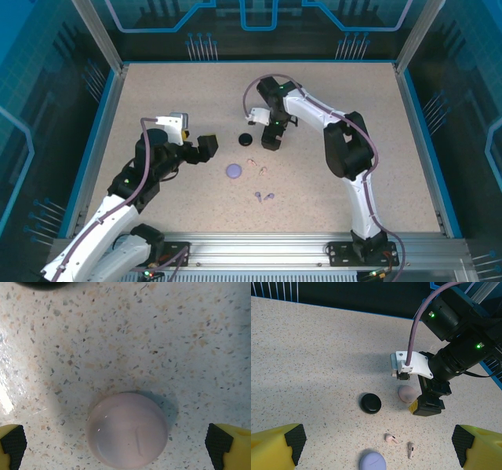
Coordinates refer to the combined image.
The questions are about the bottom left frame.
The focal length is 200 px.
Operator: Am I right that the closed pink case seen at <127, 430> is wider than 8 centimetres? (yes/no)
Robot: no
